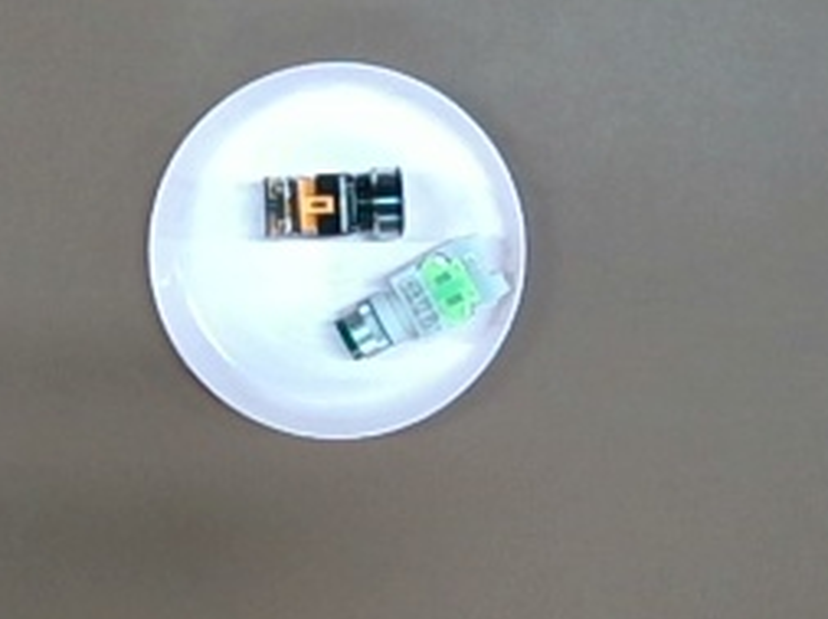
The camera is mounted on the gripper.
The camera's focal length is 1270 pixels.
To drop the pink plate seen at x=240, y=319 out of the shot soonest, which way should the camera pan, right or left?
Right
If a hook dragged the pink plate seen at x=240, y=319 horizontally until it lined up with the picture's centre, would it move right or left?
Right
